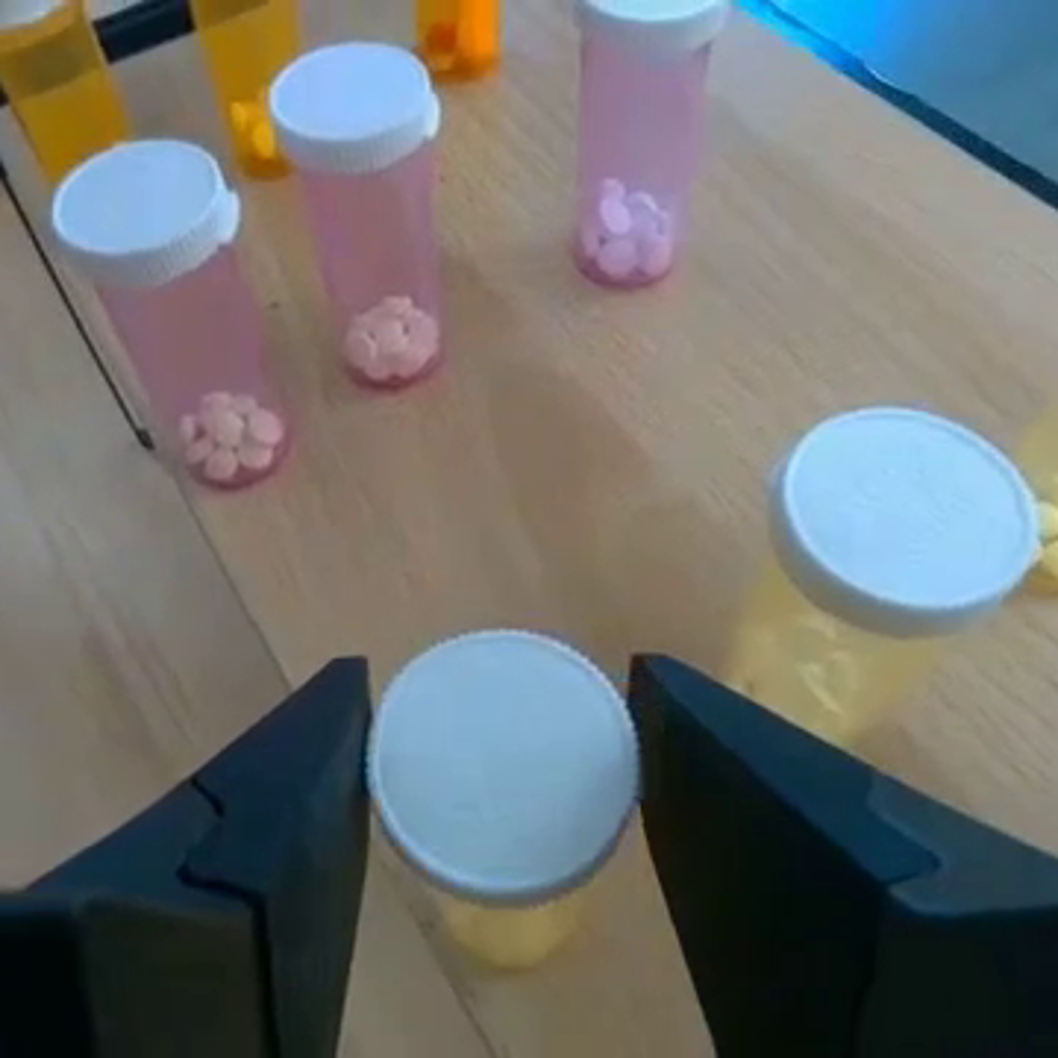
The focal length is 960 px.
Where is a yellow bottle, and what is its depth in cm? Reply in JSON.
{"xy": [57, 107], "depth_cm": 20.5}
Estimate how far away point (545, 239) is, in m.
0.22
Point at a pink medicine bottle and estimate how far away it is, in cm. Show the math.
Pixel: (650, 171)
Opposite edges: (581, 142), (705, 144)
Size in the image = √((705 − 581)² + (144 − 142)²) = 124 px
Actual size ≈ 2.4 cm
Depth = focal length × actual size ÷ size in the image = 960 × 2.4 ÷ 124 = 18.6 cm
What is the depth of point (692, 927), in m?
0.09
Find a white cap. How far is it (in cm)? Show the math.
Pixel: (506, 750)
Opposite edges: (368, 768), (636, 768)
Size in the image = 636 − 368 = 268 px
Actual size ≈ 2.5 cm
Depth = focal length × actual size ÷ size in the image = 960 × 2.5 ÷ 268 = 9.0 cm
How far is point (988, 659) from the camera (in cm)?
15.6
